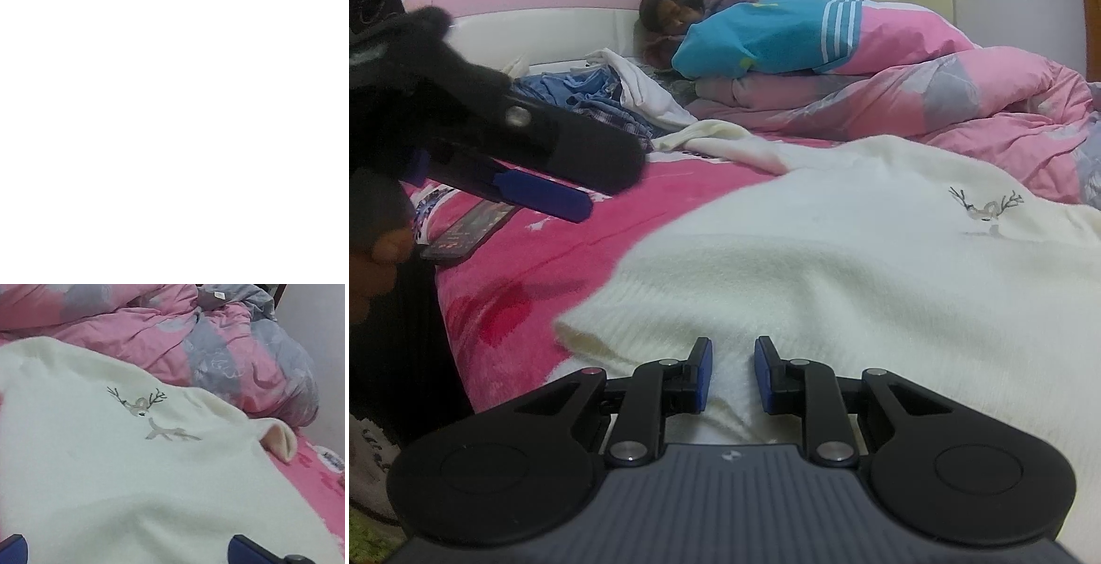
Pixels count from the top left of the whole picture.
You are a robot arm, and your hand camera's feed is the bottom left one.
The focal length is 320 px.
Work out how far the spot at pixel (298, 458) is from the bunched pink duvet @ (126, 315). In centimetres, please. Leave out the unit.
56
Let me know the depth of the spot at pixel (6, 296). In centimetres, please. Leave out the unit.
54
distance from camera to the spot at pixel (88, 293) (centimetres)? Leave out the unit.
68
Could you figure out which of the spot at pixel (182, 453) and the bunched pink duvet @ (126, 315) is farther away?
bunched pink duvet @ (126, 315)
Is the deer motif @ (142, 405) nearer to the point the photo was taken from than the cream knitted sweater @ (109, 480)?
No
Which one is farther, camera-wise: the spot at pixel (298, 458) or the spot at pixel (341, 377)?
spot at pixel (341, 377)
Can you tell if the spot at pixel (162, 337) is more than 40 centimetres away from the camera?
Yes
